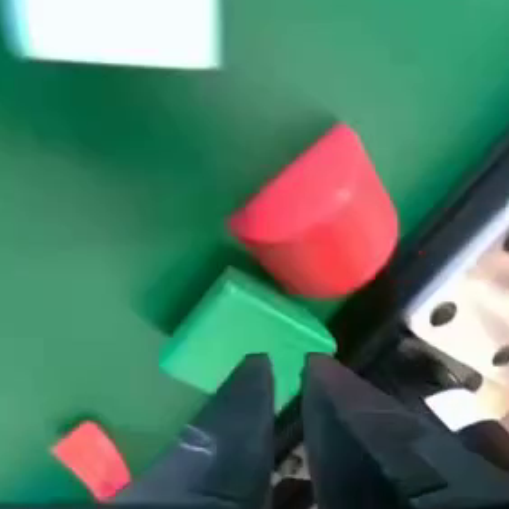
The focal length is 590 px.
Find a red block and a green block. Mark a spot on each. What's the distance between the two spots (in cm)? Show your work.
Red block: at (314, 224), depth ≈ 15.1 cm
Green block: at (242, 322), depth ≈ 16.4 cm
Gap in the image plane ≈ 3.2 cm
Depth gap = 16.4 - 15.1 = 1.3 cm
Total distance = sqrt(gap in the image plane^2 + depth gap^2) = sqrt(3.2^2 + 1.3^2) = 3.5 cm
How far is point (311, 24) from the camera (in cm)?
13.5
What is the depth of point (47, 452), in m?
0.181
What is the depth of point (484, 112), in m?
0.178
